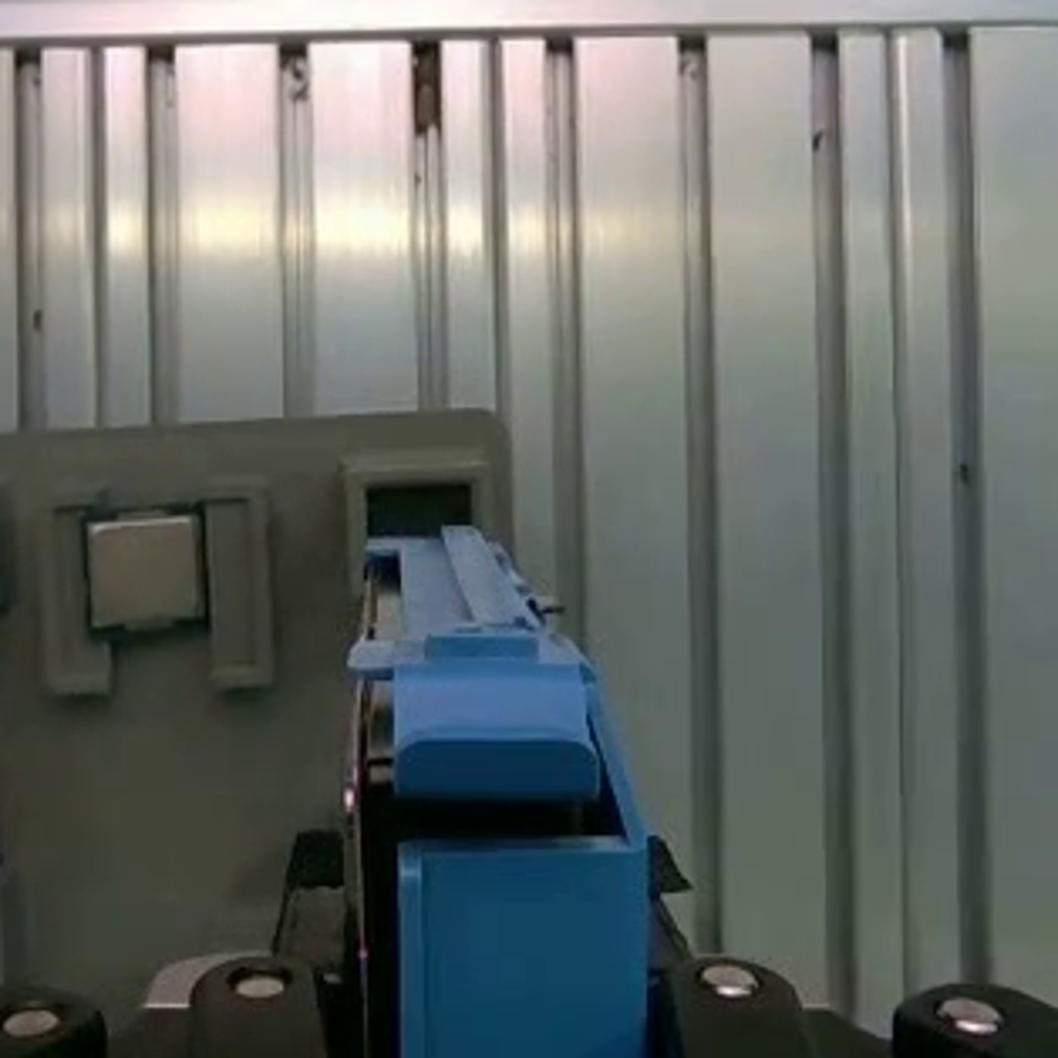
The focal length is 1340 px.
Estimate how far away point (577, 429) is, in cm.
40.3
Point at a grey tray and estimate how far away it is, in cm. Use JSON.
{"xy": [160, 850], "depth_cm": 39.1}
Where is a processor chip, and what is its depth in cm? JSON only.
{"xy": [146, 571], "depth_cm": 38.2}
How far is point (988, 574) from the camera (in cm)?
40.0
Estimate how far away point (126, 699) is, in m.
0.39
